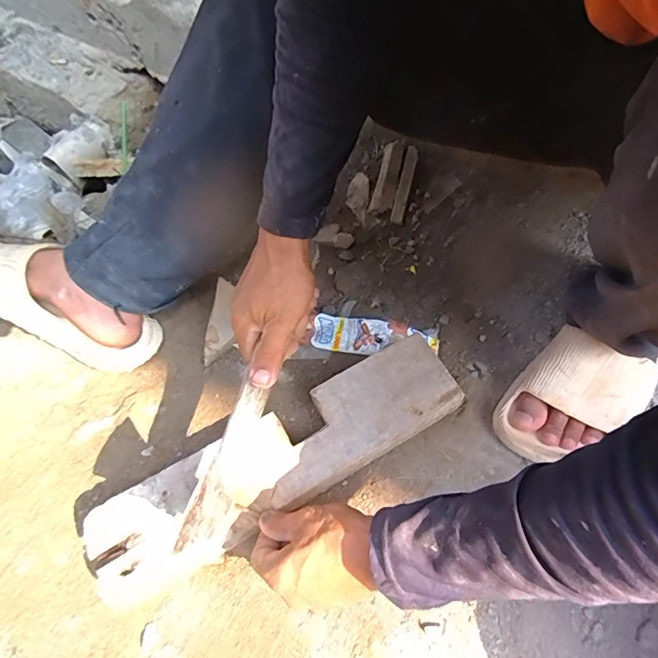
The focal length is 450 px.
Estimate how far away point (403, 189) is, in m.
0.68
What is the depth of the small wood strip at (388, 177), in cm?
68.7
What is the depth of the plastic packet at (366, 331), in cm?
58.9
